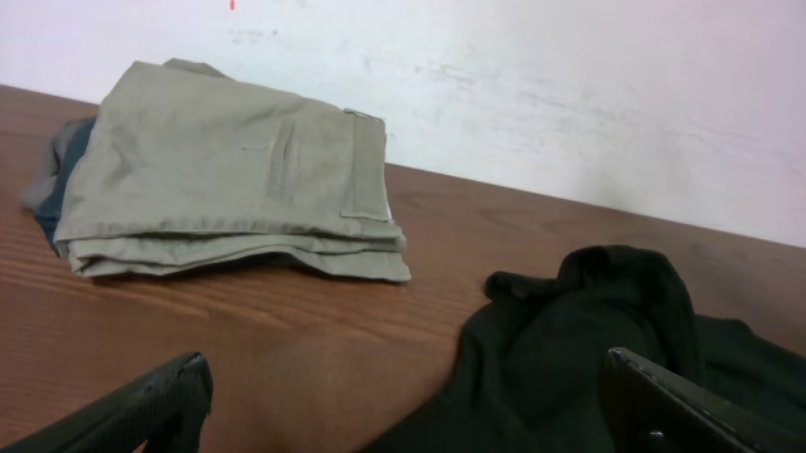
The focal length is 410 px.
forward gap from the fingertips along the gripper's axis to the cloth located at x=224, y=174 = 26.3 cm
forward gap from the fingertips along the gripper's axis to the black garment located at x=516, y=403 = 14.0 cm
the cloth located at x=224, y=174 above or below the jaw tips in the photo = above
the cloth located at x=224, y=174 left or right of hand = left
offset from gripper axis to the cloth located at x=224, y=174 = left: 15.6 cm, then down: 4.1 cm
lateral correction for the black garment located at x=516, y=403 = right
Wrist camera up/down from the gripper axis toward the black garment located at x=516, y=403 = down
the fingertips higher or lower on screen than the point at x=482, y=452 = higher
